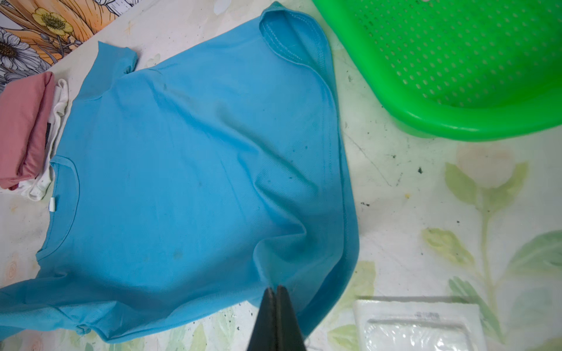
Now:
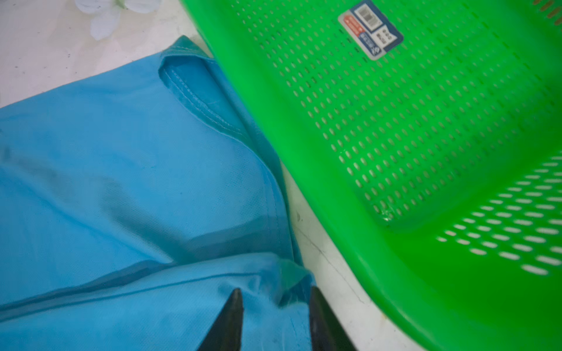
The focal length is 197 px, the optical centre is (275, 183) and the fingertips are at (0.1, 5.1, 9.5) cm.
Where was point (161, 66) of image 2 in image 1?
[261, 20]
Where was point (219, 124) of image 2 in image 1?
[295, 59]
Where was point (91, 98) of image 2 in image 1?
[211, 52]
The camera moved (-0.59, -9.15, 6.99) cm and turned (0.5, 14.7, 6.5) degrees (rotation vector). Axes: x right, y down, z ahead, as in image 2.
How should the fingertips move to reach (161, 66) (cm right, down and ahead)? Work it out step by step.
Match in image 1: (261, 20)
Lens distortion: small, but non-square pixels can throw off triangulation
Depth: about 19.3 cm
Right of the camera: about -11.2 cm
Down from the camera: about -10.7 cm
From the fingertips = (right, down, depth) - fingertips = (-11.2, -10.7, 19.3) - (0.1, 5.1, 9.5) = (-11.3, -15.8, 9.8) cm
Is that point where the fingertips would close? no
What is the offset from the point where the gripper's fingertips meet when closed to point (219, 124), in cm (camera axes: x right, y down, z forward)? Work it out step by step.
Match in image 1: (295, 59)
Lens distortion: small, but non-square pixels can throw off triangulation
Depth: about 18.2 cm
Right of the camera: about -5.2 cm
Down from the camera: about -5.1 cm
From the fingertips = (right, down, depth) - fingertips = (-5.2, -5.1, 18.2) - (0.1, 5.1, 9.5) = (-5.3, -10.2, 8.7) cm
Is that point where the fingertips would close? no
